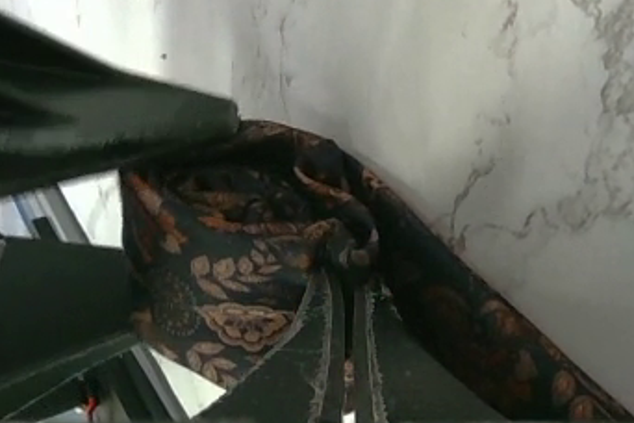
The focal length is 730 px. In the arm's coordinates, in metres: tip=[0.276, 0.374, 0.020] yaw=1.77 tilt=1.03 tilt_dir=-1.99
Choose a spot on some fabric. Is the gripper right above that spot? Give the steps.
Fabric: at (228, 225)
Going straight down, the gripper lands at: (354, 290)
Error right in the picture: about -0.016 m
Error up in the picture: about 0.013 m
Picture right, in the arm's axes = (cos(yaw), sin(yaw)) = (cos(1.77), sin(1.77)) = (-0.198, 0.980)
Picture up, in the arm's axes = (-sin(yaw), cos(yaw)) = (-0.980, -0.198)
Move = error right * picture right + error up * picture up = -0.016 * (-0.198, 0.980) + 0.013 * (-0.980, -0.198) = (-0.010, -0.018) m
Goal = tip + move = (0.276, 0.374) + (-0.010, -0.018) = (0.266, 0.356) m
Distance to move = sqrt((-0.010)^2 + (-0.018)^2) = 0.021 m
Lined up (within 0.02 m)? 0.021 >= 0.02, so no
